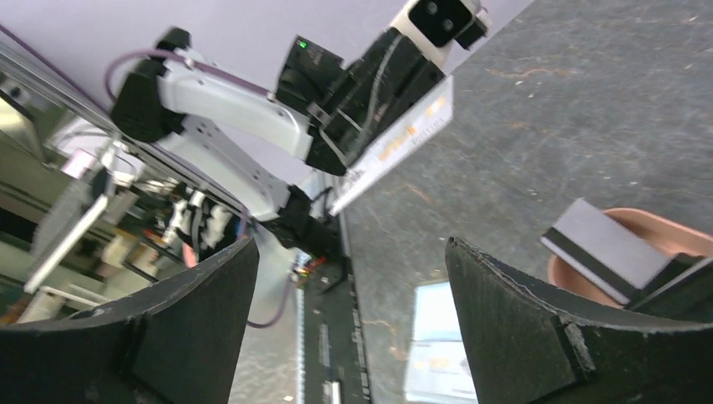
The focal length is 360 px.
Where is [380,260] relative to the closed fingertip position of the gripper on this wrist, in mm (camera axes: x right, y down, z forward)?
(42, 73, 425)

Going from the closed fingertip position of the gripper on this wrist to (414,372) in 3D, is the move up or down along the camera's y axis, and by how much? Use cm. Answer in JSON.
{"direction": "down", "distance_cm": 17.6}

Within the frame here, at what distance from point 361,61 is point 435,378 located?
328 millimetres

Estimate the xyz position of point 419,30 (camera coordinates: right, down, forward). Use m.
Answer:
(0.052, -0.138, 0.289)

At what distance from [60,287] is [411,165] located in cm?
500.3

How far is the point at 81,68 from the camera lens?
742 mm

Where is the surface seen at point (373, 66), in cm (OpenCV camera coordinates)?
(1.5, -10.7, 28.5)

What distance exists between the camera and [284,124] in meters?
0.415

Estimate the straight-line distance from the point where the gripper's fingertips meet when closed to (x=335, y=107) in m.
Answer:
0.186

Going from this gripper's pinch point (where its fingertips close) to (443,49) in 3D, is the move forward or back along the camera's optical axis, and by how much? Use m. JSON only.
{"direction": "forward", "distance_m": 0.149}

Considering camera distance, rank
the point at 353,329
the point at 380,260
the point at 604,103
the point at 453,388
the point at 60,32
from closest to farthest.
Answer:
1. the point at 453,388
2. the point at 604,103
3. the point at 353,329
4. the point at 380,260
5. the point at 60,32

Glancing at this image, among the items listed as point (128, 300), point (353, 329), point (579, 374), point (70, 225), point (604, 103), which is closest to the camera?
point (579, 374)

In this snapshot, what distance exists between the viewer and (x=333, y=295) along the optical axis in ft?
1.971

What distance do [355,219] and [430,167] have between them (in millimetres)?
171

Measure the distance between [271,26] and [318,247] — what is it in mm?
461

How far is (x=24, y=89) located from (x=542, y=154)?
950mm

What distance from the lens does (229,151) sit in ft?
1.707

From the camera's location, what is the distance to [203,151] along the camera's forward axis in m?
0.492

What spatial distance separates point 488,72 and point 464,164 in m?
0.208

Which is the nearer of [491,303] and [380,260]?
[491,303]

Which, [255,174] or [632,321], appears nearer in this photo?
[632,321]

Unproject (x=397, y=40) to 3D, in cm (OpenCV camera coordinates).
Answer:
(3.3, -12.5, 27.8)

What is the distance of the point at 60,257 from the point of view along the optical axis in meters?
0.815

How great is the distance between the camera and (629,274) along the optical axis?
0.313 metres

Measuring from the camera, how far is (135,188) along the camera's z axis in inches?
34.72

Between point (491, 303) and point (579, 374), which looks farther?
point (491, 303)

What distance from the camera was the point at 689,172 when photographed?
33.9cm
